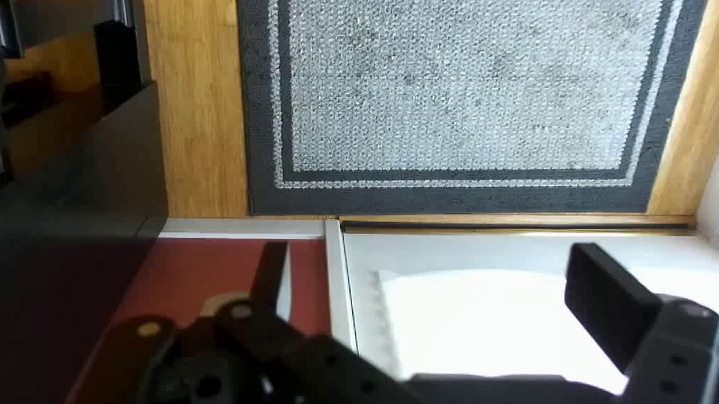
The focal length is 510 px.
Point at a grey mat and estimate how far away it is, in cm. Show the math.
Position in the image: (461, 72)
Edge pixels: (243, 84), (682, 84)
Size in the image = 682 - 243 = 439 px
Actual size ≈ 107.6 cm
Distance from the camera = focal length * actual size / size in the image = 510 * 107.6 / 439 = 125.0 cm
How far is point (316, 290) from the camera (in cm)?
115.2
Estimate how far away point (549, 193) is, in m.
1.384
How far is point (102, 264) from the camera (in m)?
0.951
